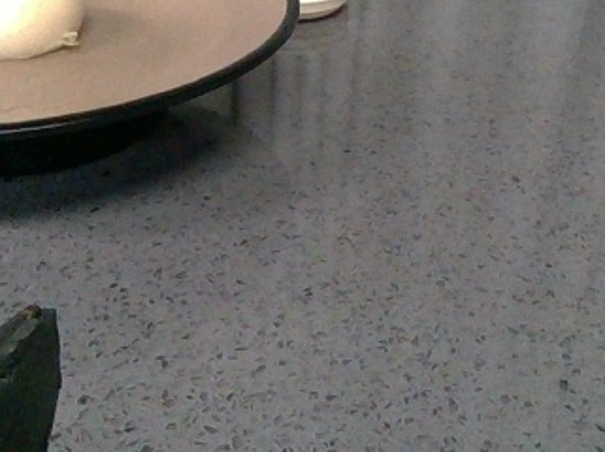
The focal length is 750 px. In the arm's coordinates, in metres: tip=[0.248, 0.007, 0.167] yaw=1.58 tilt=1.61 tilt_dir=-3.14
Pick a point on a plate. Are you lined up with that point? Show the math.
Plate: pixel (212, 68)
Spot straight below the gripper: below the image
Offset right in the image ≈ -0.033 m
Offset up in the image ≈ 0.150 m
Image right, in the arm's axes = (cos(yaw), sin(yaw)) = (cos(1.58), sin(1.58)) = (-0.009, 1.000)
Image up, in the arm's axes = (-sin(yaw), cos(yaw)) = (-1.000, -0.009)
Move = offset right × image right + offset up × image up = -0.033 × (-0.009, 1.000) + 0.150 × (-1.000, -0.009) = (-0.150, -0.034) m
Goal = tip + move = (0.248, 0.007) + (-0.150, -0.034) = (0.098, -0.027) m
Distance to move = √((-0.150)² + (-0.034)²) = 0.154 m
Lined up (within 0.02 m)? 0.154 ≥ 0.02, so no
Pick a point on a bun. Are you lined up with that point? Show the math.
Bun: pixel (12, 2)
Spot straight below the gripper: below the image
Offset right in the image ≈ -0.114 m
Offset up in the image ≈ 0.206 m
Image right, in the arm's axes = (cos(yaw), sin(yaw)) = (cos(1.58), sin(1.58)) = (-0.009, 1.000)
Image up, in the arm's axes = (-sin(yaw), cos(yaw)) = (-1.000, -0.009)
Move = offset right × image right + offset up × image up = -0.114 × (-0.009, 1.000) + 0.206 × (-1.000, -0.009) = (-0.205, -0.116) m
Goal = tip + move = (0.248, 0.007) + (-0.205, -0.116) = (0.043, -0.109) m
Distance to move = √((-0.205)² + (-0.116)²) = 0.236 m
Lined up (within 0.02 m)? 0.236 ≥ 0.02, so no
